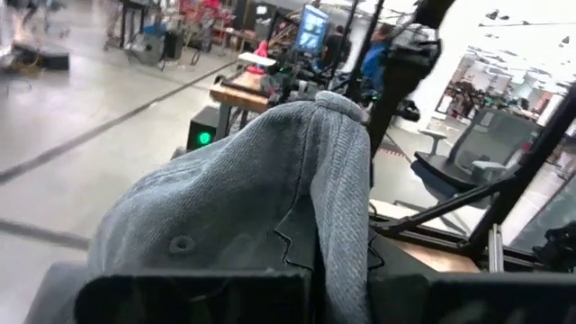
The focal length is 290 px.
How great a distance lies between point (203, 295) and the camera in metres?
0.03

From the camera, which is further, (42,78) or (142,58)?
(142,58)

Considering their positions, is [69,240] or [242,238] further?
[69,240]

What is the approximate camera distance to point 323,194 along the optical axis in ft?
0.30

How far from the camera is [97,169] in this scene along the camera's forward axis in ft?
6.82

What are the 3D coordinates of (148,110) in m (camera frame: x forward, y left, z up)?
(3.334, 1.618, 0.626)

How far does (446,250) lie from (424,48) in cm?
53.5

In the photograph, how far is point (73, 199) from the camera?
1742 mm

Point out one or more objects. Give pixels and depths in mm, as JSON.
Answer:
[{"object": "cloth", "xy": [243, 207], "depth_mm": 118}]

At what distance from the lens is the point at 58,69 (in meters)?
3.60

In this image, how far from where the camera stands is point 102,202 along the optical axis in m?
1.79

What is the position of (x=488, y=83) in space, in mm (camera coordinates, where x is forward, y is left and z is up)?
(4935, -3395, 1393)

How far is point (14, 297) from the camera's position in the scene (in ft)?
3.81

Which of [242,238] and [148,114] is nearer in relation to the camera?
[242,238]

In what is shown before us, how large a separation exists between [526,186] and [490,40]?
5.33 m

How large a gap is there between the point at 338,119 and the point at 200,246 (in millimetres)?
73

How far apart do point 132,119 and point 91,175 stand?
116.7 cm

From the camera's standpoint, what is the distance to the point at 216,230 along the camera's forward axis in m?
0.12
